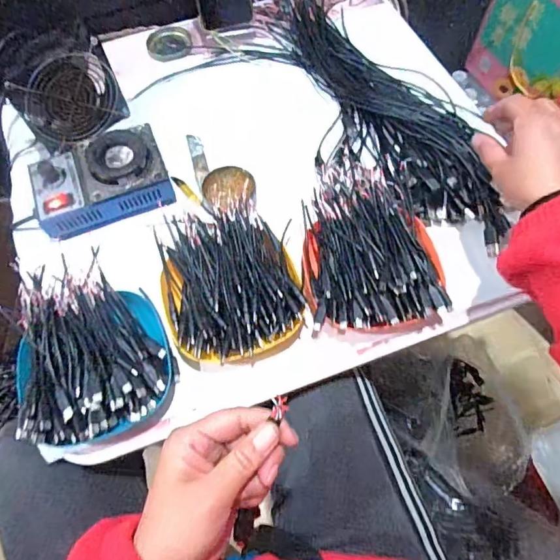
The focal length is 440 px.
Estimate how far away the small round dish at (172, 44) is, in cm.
65.6
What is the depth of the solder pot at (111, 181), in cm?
51.0
